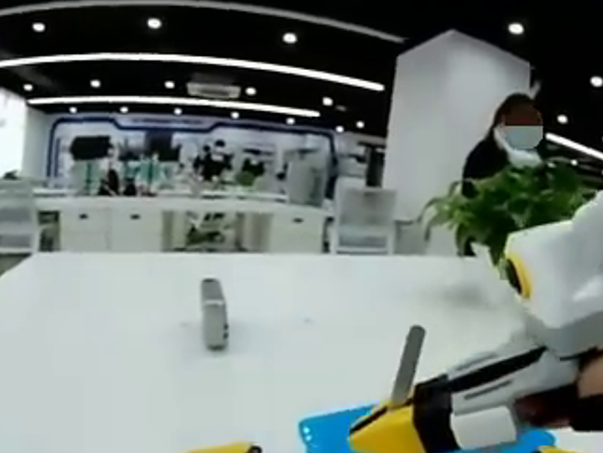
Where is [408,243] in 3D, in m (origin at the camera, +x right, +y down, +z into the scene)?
(0.881, 0.139, 3.185)

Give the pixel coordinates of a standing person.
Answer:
(511,136)

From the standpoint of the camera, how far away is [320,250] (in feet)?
9.698

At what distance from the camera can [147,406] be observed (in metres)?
0.351

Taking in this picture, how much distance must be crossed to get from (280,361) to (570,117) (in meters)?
5.192

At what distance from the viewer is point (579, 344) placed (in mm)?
142

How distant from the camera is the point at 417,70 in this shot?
142.22 inches

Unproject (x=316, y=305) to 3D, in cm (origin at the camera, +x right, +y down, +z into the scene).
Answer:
(2.6, 14.3, 71.3)

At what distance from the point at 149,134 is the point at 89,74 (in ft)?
5.299

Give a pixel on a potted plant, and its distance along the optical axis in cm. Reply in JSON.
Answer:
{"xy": [502, 202], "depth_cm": 71.0}

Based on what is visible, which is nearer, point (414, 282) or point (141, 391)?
point (141, 391)

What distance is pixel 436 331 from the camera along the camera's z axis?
0.601 m

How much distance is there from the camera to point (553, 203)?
2.091ft

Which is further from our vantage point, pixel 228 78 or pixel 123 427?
pixel 228 78

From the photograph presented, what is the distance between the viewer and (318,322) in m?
0.629

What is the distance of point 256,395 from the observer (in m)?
0.395

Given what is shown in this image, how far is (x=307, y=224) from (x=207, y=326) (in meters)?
2.445

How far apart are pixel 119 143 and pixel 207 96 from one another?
1.471 meters

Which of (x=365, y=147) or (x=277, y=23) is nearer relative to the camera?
(x=277, y=23)
